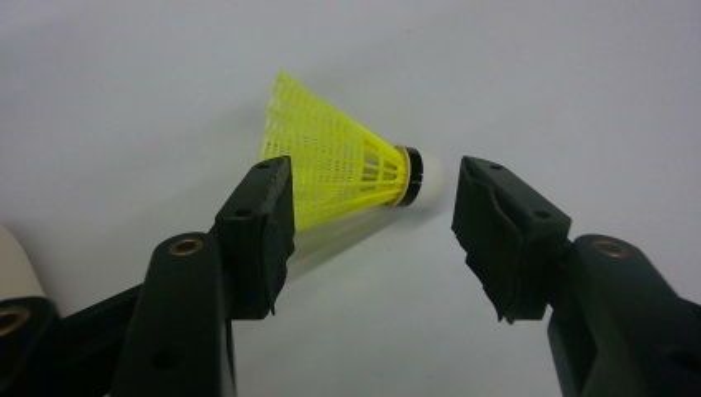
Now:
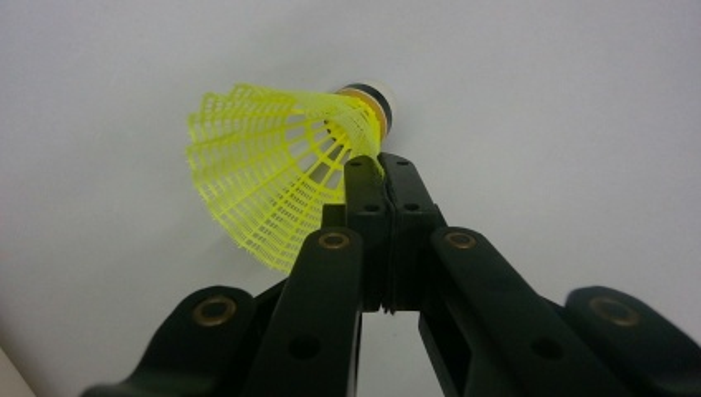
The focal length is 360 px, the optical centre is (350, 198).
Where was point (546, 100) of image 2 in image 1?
[594, 168]
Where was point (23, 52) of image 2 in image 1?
[129, 69]
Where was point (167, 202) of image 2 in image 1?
hidden
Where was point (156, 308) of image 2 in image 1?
hidden
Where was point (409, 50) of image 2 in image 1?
[467, 107]
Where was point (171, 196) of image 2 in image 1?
hidden
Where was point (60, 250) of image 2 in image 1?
[125, 248]
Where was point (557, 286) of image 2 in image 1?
hidden
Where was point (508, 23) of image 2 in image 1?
[562, 94]
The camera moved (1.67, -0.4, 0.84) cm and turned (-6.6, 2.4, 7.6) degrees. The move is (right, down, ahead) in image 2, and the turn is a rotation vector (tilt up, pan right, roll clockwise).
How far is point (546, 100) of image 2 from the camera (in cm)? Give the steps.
In image 1: (594, 168)
Lens distortion: small
Corrected for the turn = (594, 168) rotated by (6.6, -2.4, -7.6) degrees = (569, 96)
Disparity in x = 569 - 546 = 23 px
Pixels from centre = 569 - 350 = 219 px
Depth = (focal length * move right - pixels from centre * move ahead) / disparity = (360 * 1.67 - 219 * 0.84) / 23 = (601.2 - 183.96) / 23 = 417.24 / 23 = 18.1 cm
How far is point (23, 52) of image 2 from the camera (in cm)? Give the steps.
In image 1: (129, 69)
Lens distortion: small
Corrected for the turn = (129, 69) rotated by (6.6, -2.4, -7.6) degrees = (77, 50)
Disparity in x = 77 - 23 = 54 px
Pixels from centre = 77 - 350 = -273 px
Depth = (focal length * move right - pixels from centre * move ahead) / disparity = (360 * 1.67 - (-273) * 0.84) / 54 = (601.2 - (-229.32)) / 54 = 830.52 / 54 = 15.4 cm
